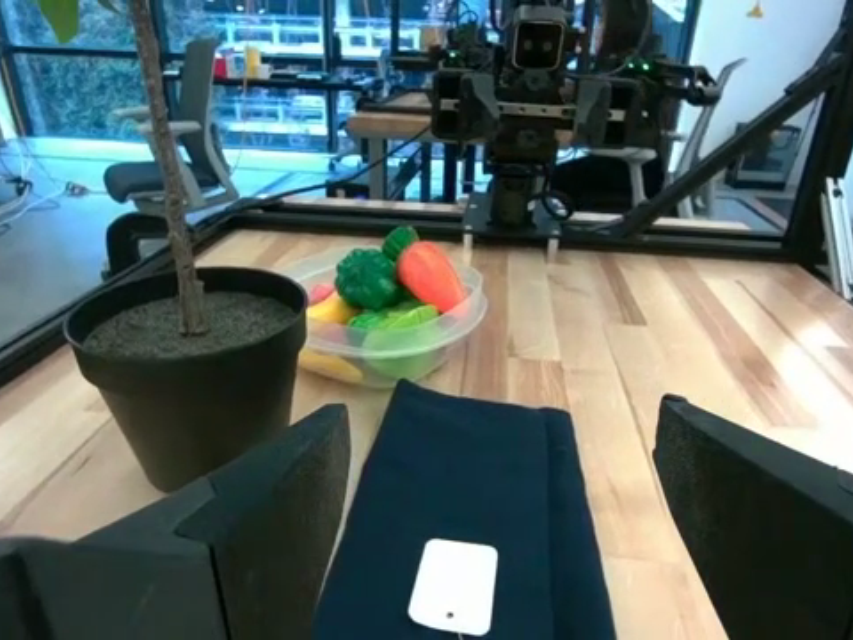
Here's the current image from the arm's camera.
Sideways and up-down adjustment to point the claw at the white label at (452,594)? Measure in meters. No need to be exact. Answer in JSON. Use signs: + is right and down.
=> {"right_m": -0.01, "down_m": 0.14}
How much more must the gripper move forward for its fingers to be level with the orange toy carrot at (425,269)? Measure in meters. No need to be exact. Answer in JSON.
=> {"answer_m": 0.34}
How distant is the produce at (365,283) from the gripper fingertips? Measure in meters. No need to be exact. Answer in JSON.
=> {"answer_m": 0.35}
